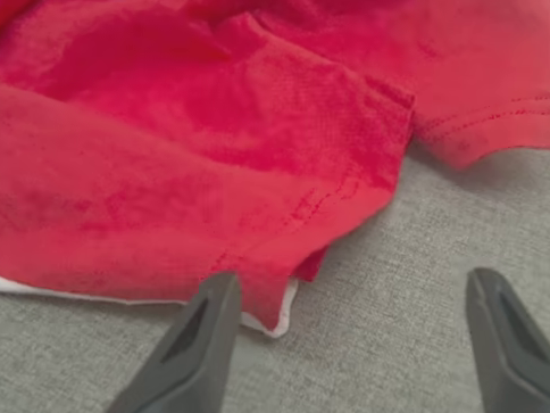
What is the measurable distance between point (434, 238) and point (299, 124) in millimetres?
59

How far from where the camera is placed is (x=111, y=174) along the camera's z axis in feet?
0.52

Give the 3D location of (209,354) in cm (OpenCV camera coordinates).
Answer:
(-1.0, 2.3, 8.6)

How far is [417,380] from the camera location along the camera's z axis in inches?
5.43

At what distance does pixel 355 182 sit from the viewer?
178 millimetres

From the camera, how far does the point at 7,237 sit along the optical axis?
160 mm

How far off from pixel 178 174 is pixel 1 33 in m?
0.11

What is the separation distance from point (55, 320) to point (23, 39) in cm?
11.0

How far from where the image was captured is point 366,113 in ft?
0.60

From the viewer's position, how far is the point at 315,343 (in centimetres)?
14.6

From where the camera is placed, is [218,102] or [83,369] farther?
[218,102]

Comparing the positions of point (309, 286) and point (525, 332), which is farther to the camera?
point (309, 286)

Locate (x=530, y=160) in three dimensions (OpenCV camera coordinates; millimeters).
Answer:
(94, -17, 200)

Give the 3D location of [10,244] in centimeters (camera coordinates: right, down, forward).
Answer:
(-7.1, 1.0, 16.0)

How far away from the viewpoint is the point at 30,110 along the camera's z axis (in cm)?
17.2

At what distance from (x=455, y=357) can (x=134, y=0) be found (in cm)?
16.4

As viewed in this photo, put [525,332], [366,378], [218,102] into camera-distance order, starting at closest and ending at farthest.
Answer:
[525,332]
[366,378]
[218,102]

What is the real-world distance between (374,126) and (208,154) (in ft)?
0.18

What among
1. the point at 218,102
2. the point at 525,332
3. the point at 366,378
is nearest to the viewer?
the point at 525,332

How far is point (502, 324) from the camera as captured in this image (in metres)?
0.09

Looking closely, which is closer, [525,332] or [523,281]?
[525,332]

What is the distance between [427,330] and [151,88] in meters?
0.14

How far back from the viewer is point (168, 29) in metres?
0.21
